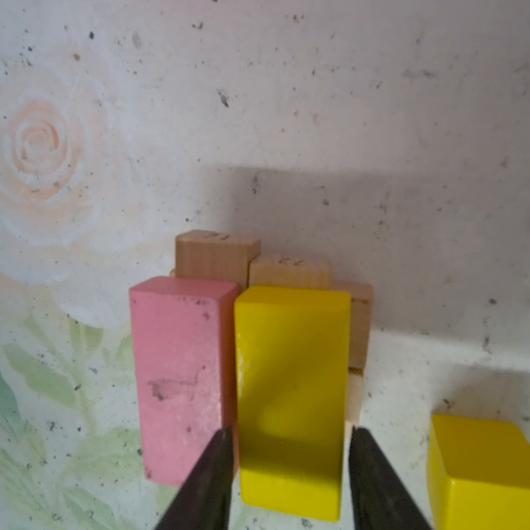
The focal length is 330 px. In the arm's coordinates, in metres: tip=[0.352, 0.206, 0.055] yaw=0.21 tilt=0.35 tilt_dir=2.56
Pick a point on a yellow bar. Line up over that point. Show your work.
Yellow bar: at (288, 381)
Where the gripper would land: (287, 448)
Gap right in the picture ≈ 0.001 m
Gap up in the picture ≈ 0.020 m
Picture right, in the arm's axes = (cos(yaw), sin(yaw)) = (cos(0.21), sin(0.21)) = (0.978, 0.208)
Picture up, in the arm's axes = (-sin(yaw), cos(yaw)) = (-0.208, 0.978)
Move = gap right × picture right + gap up × picture up = 0.001 × (0.978, 0.208) + 0.020 × (-0.208, 0.978) = (-0.003, 0.020) m
New position = tip + move = (0.352, 0.206) + (-0.003, 0.020) = (0.349, 0.226) m
Length of the move = √((-0.003)² + 0.020²) = 0.02022 m
Lined up to begin with (within 0.02 m)? 0.02022 ≥ 0.02, so no
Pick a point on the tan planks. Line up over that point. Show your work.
Tan planks: at (217, 255)
Where the gripper would land: (287, 448)
Gap right in the picture ≈ -0.025 m
Gap up in the picture ≈ 0.048 m
Picture right, in the arm's axes = (cos(yaw), sin(yaw)) = (cos(0.21), sin(0.21)) = (0.978, 0.208)
Picture up, in the arm's axes = (-sin(yaw), cos(yaw)) = (-0.208, 0.978)
Move = gap right × picture right + gap up × picture up = -0.025 × (0.978, 0.208) + 0.048 × (-0.208, 0.978) = (-0.034, 0.042) m
New position = tip + move = (0.352, 0.206) + (-0.034, 0.042) = (0.318, 0.248) m
Length of the move = √((-0.034)² + 0.042²) = 0.054 m
Lined up to begin with (within 0.02 m)? 0.054 ≥ 0.02, so no
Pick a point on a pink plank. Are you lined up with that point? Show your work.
Pink plank: at (179, 376)
Where the gripper would land: (287, 448)
Gap right in the picture ≈ -0.031 m
Gap up in the picture ≈ 0.017 m
Picture right, in the arm's axes = (cos(yaw), sin(yaw)) = (cos(0.21), sin(0.21)) = (0.978, 0.208)
Picture up, in the arm's axes = (-sin(yaw), cos(yaw)) = (-0.208, 0.978)
Move = gap right × picture right + gap up × picture up = -0.031 × (0.978, 0.208) + 0.017 × (-0.208, 0.978) = (-0.034, 0.010) m
New position = tip + move = (0.352, 0.206) + (-0.034, 0.010) = (0.318, 0.216) m
Length of the move = √((-0.034)² + 0.010²) = 0.035 m
Lined up (within 0.02 m)? 0.035 ≥ 0.02, so no
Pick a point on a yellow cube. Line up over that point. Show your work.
Yellow cube: at (489, 478)
Where the gripper would land: (287, 448)
Gap right in the picture ≈ 0.059 m
Gap up in the picture ≈ -0.012 m
Picture right, in the arm's axes = (cos(yaw), sin(yaw)) = (cos(0.21), sin(0.21)) = (0.978, 0.208)
Picture up, in the arm's axes = (-sin(yaw), cos(yaw)) = (-0.208, 0.978)
Move = gap right × picture right + gap up × picture up = 0.059 × (0.978, 0.208) + (-0.012) × (-0.208, 0.978) = (0.060, 0.001) m
New position = tip + move = (0.352, 0.206) + (0.060, 0.001) = (0.412, 0.207) m
Length of the move = √(0.060² + 0.001²) = 0.060 m
Lined up to begin with (within 0.02 m)? 0.060 ≥ 0.02, so no
